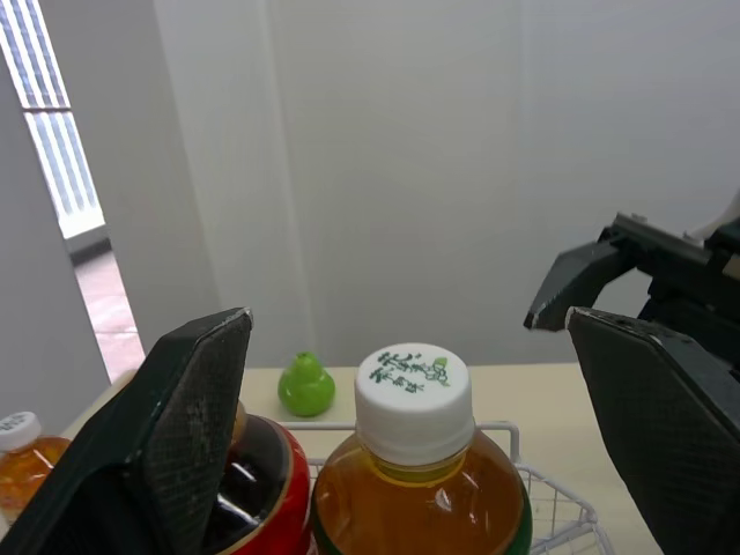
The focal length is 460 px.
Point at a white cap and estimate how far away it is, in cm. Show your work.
Location: (412, 386)
Edges: (412, 343), (417, 464)
Size in pixels = sqrt((417 - 412)^2 + (464 - 343)^2) = 121 px
Physical size ≈ 3.0 cm
Depth = focal length * physical size / size in pixels = 460 * 3.0 / 121 = 11.4 cm
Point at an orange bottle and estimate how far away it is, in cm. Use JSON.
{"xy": [31, 453], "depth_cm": 35.9}
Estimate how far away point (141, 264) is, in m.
0.83
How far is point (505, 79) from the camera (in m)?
0.83
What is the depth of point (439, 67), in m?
0.84
